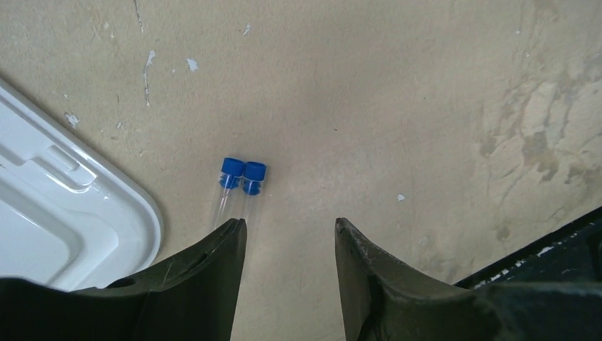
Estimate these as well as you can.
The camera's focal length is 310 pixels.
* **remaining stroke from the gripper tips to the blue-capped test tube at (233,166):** 0.043 m
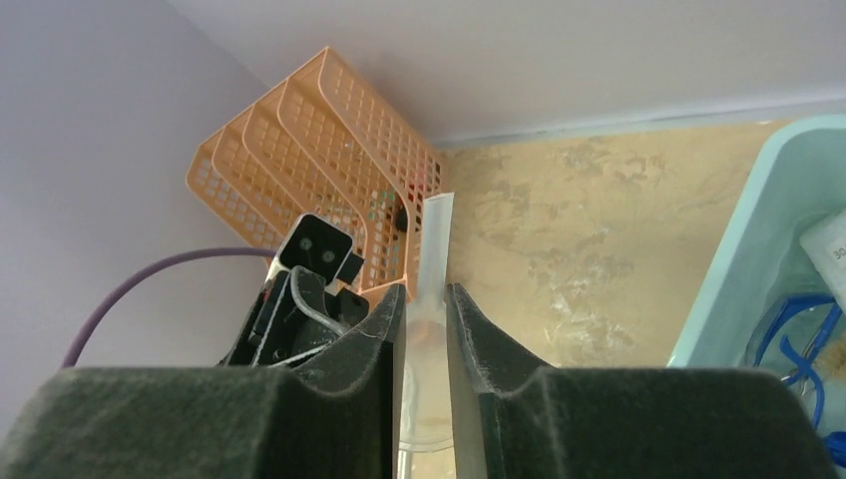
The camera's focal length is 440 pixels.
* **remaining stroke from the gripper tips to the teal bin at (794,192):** 0.150 m
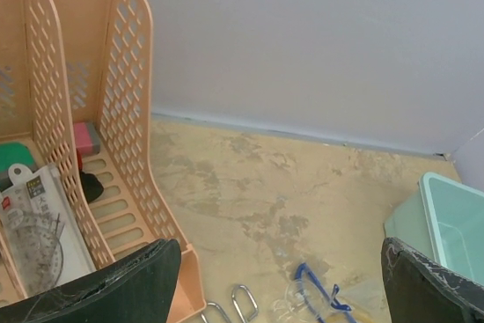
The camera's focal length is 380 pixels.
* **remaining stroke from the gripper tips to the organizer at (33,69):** 0.282 m
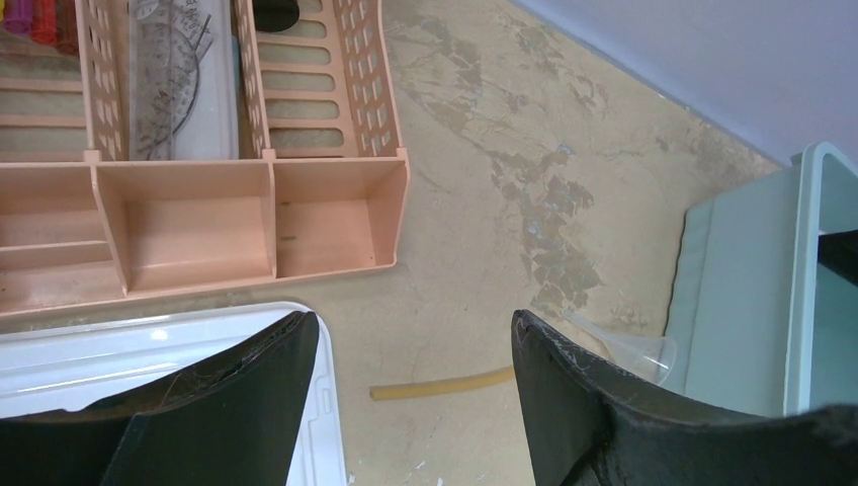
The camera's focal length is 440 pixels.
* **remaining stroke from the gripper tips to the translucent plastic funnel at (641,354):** 0.139 m
